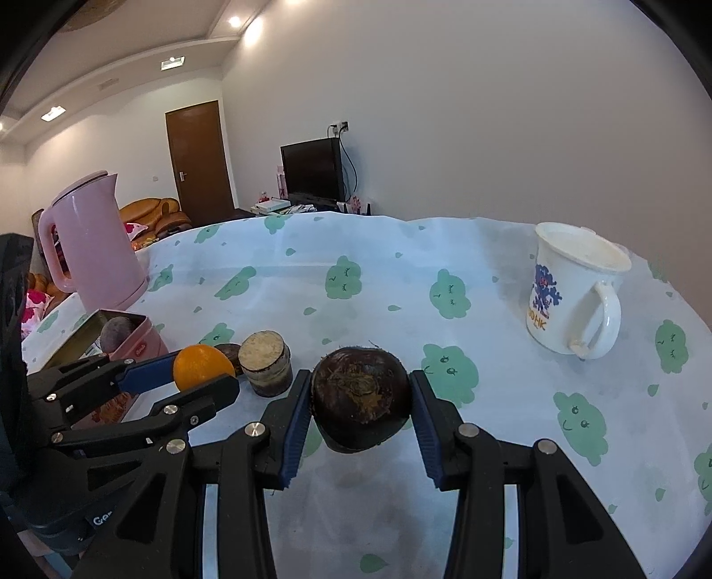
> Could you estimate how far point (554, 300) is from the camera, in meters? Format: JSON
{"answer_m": 0.18}
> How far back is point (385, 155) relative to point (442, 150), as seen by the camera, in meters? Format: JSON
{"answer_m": 0.27}
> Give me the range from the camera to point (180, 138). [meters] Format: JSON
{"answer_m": 2.83}
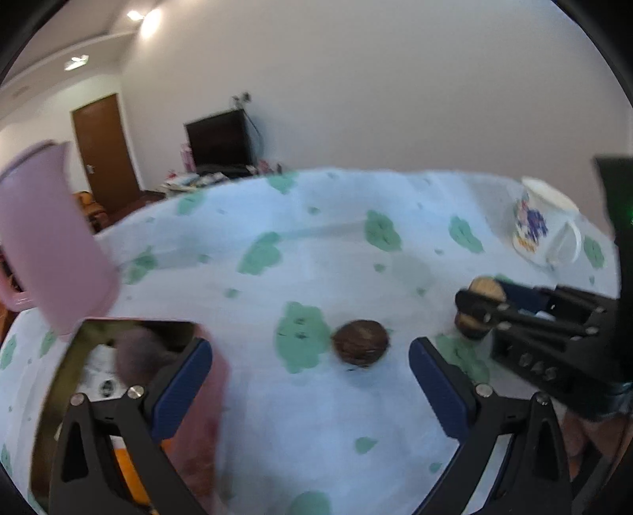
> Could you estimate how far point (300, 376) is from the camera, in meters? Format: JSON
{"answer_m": 0.16}
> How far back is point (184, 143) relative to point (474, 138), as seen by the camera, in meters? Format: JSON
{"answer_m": 1.16}
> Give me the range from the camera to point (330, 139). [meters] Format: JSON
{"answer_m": 1.26}
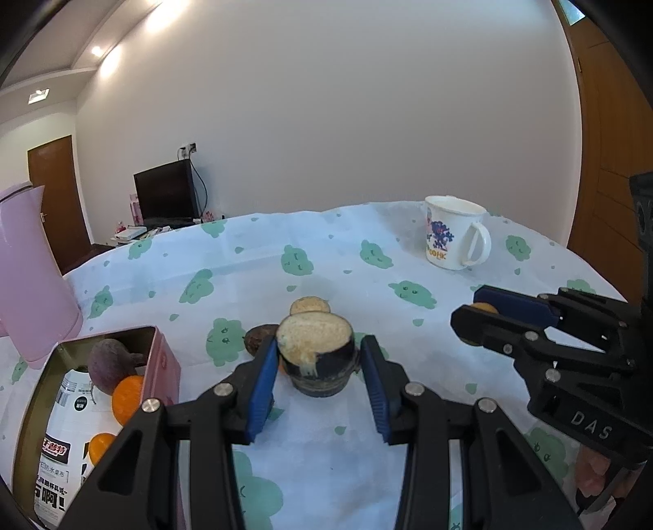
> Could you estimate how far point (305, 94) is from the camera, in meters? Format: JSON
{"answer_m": 1.09}
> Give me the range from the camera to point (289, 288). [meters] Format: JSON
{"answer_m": 0.31}
